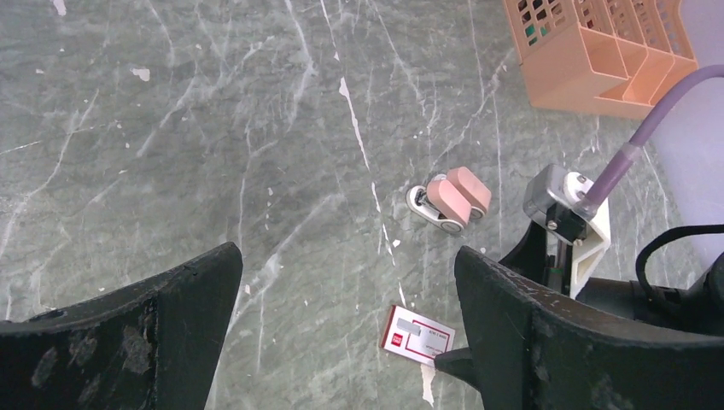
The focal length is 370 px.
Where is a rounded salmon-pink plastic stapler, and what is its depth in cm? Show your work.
Pixel: (438, 202)
Opposite edges: (417, 186), (468, 220)
Size in pixels = sqrt((468 - 417)^2 + (220 - 186)^2) = 61 px
Real size: about 6.1 cm
Depth = focal length * real size / size in pixels = 370 * 6.1 / 61 = 37.0 cm
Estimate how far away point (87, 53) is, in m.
0.276
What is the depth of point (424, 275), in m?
0.365
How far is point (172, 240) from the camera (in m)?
0.272
